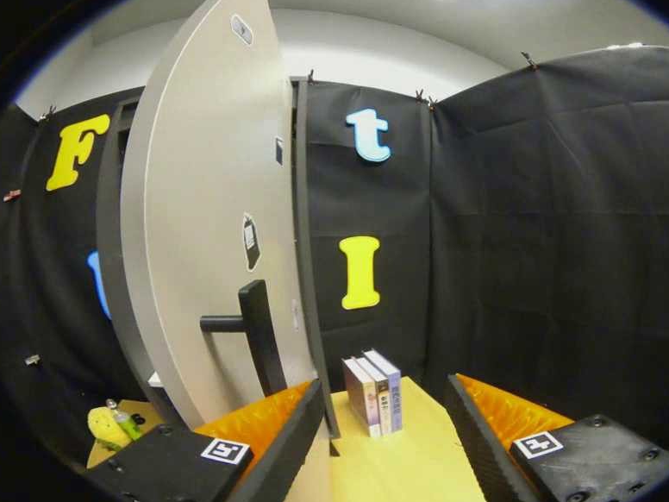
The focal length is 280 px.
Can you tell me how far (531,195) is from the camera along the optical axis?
78.0 cm

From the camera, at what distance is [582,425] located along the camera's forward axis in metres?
0.05

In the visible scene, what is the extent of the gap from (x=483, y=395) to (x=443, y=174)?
1.32 metres

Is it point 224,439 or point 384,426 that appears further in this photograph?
point 384,426

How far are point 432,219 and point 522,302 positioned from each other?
0.67 m

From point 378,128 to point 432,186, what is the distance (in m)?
0.43

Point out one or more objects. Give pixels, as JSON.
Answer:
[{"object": "pale cabinet door", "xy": [202, 225]}]

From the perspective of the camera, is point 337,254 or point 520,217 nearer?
point 520,217

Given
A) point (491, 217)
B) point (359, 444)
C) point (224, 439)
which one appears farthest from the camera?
point (491, 217)

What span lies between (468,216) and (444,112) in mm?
645

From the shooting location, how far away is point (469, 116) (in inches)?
40.44

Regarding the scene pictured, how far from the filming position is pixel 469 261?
3.642ft

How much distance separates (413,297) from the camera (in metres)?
1.32

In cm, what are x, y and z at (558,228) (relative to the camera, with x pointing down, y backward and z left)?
(-9.4, -68.5, -69.5)

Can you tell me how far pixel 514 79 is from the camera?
732 mm

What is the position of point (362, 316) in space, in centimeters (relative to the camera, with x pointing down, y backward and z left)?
(34.8, -126.6, -12.4)

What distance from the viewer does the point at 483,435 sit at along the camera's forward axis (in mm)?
72

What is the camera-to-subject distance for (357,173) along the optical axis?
1.22m
